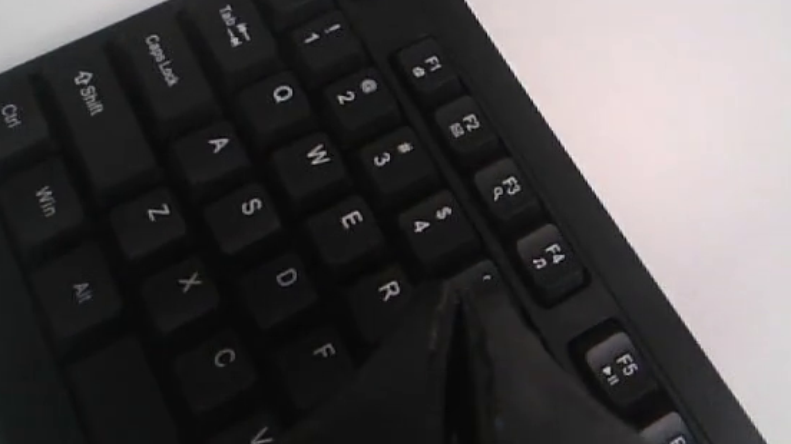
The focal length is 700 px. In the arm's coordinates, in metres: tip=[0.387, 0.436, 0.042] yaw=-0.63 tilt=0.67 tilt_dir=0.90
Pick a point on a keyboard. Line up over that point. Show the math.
Keyboard: at (207, 229)
Spot straight below the gripper: (446, 374)
Gap right in the picture ~ -0.056 m
Gap up in the picture ~ 0.031 m
Picture right, in the arm's axes = (cos(yaw), sin(yaw)) = (cos(-0.63), sin(-0.63)) = (0.808, -0.589)
Picture up, in the arm's axes = (-sin(yaw), cos(yaw)) = (0.589, 0.808)
Move = gap right * picture right + gap up * picture up = -0.056 * (0.808, -0.589) + 0.031 * (0.589, 0.808) = (-0.027, 0.058) m
Target = tip + move = (0.387, 0.436) + (-0.027, 0.058) = (0.360, 0.494) m
Length of the move = sqrt((-0.027)**2 + 0.058**2) = 0.064 m
Lined up to begin with (within 0.02 m)? 0.064 >= 0.02, so no
